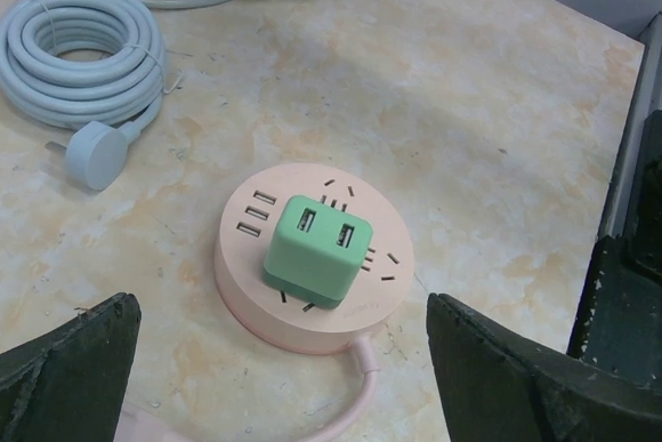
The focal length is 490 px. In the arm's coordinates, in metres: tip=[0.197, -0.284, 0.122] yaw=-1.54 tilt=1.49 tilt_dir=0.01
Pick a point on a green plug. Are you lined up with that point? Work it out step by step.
Green plug: pixel (321, 235)
Going straight down, the gripper lands at: (244, 412)
Error right in the picture ~ 0.023 m
Error up in the picture ~ 0.052 m
Picture right, in the arm's axes = (cos(yaw), sin(yaw)) = (cos(-1.54), sin(-1.54)) = (0.031, -1.000)
Picture up, in the arm's axes = (-sin(yaw), cos(yaw)) = (1.000, 0.031)
Move = error right * picture right + error up * picture up = 0.023 * (0.031, -1.000) + 0.052 * (1.000, 0.031) = (0.053, -0.021) m
New position = tip + move = (0.197, -0.284) + (0.053, -0.021) = (0.250, -0.305) m
Distance to move = sqrt(0.053**2 + (-0.021)**2) = 0.057 m
Lined up (within 0.02 m)? 0.057 >= 0.02, so no
